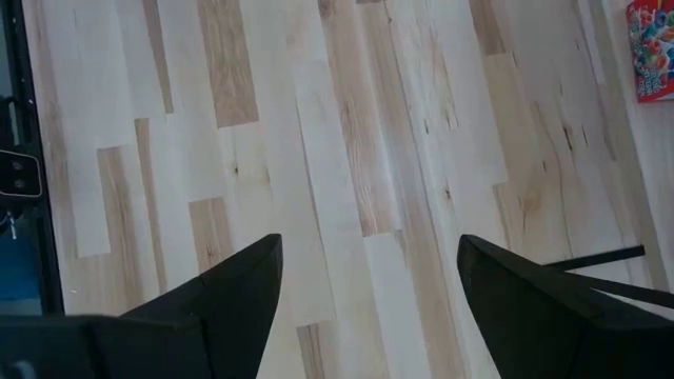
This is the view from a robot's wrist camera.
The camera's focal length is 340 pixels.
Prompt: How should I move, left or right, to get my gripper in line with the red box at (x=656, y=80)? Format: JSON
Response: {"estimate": "right"}

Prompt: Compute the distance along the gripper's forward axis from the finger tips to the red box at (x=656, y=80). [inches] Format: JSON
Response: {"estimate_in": 5.7}

